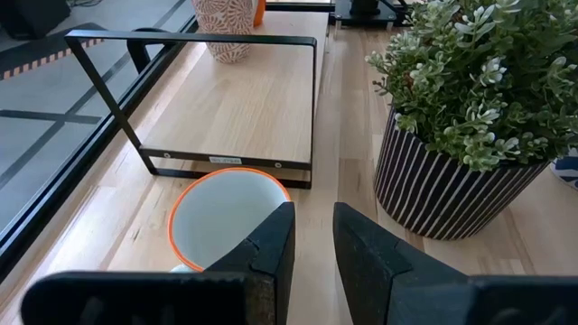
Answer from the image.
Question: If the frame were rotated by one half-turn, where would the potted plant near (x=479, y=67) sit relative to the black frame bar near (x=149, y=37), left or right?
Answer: Left

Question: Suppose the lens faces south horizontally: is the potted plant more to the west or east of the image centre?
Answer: West

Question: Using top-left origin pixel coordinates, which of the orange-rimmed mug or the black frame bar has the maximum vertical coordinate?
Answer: The orange-rimmed mug

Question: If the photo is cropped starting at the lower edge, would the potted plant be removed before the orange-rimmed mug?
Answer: No

